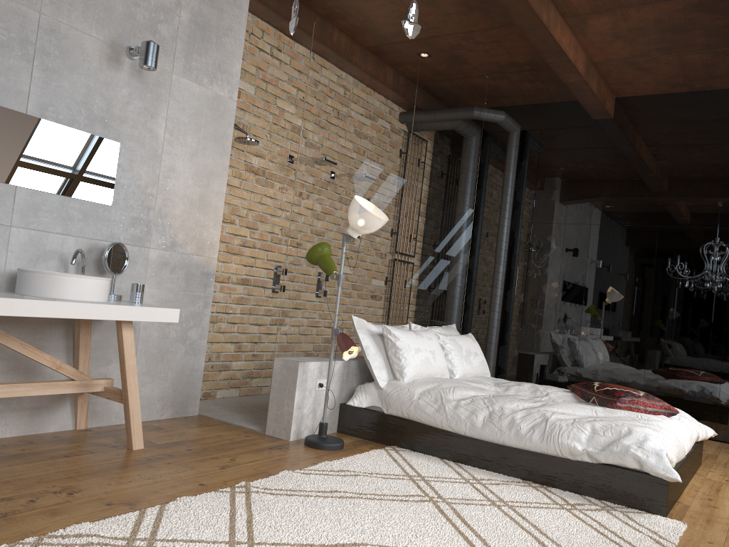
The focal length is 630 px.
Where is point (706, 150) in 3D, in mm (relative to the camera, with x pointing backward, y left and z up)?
(-6175, -3346, 1201)

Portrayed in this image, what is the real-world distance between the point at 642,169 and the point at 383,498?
16.2ft

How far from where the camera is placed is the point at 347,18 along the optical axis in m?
4.47

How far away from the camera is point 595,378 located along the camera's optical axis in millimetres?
6535

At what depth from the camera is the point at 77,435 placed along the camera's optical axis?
352 centimetres

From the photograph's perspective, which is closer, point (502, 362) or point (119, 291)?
point (119, 291)

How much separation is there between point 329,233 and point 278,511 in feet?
7.31

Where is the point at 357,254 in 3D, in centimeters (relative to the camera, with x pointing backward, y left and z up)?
(-479, 5, 14)

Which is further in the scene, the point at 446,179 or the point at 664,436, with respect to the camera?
the point at 446,179

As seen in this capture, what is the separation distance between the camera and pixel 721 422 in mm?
5885

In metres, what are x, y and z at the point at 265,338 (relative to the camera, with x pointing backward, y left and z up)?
(-5.56, 0.87, -0.57)

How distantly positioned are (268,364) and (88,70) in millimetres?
2928

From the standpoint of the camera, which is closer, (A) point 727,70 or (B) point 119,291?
(B) point 119,291

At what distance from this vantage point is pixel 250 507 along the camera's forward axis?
2.65 m

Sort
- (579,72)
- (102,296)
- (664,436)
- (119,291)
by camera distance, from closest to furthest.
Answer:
1. (102,296)
2. (664,436)
3. (119,291)
4. (579,72)

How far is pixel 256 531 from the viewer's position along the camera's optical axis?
2.41m

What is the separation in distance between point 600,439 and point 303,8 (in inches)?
162

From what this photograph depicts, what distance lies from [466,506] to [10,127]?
295cm

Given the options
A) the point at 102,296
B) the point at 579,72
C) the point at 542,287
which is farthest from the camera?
the point at 542,287

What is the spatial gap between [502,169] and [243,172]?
337 centimetres

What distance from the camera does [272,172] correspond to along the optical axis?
5.49 metres

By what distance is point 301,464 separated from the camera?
3.46 metres

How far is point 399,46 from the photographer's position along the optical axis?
5.08m
